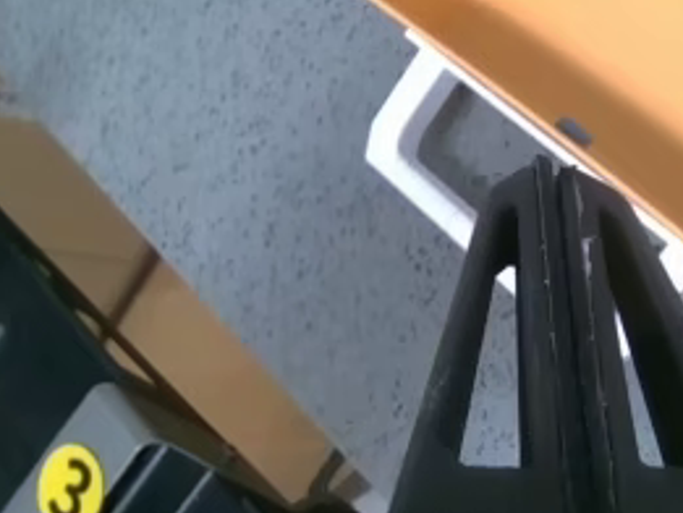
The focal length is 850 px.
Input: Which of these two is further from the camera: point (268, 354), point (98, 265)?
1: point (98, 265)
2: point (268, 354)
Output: 1: point (98, 265)
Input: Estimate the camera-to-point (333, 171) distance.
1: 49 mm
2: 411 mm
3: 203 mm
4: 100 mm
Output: 2: 411 mm
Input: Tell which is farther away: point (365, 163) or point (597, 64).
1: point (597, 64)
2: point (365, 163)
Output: 2: point (365, 163)
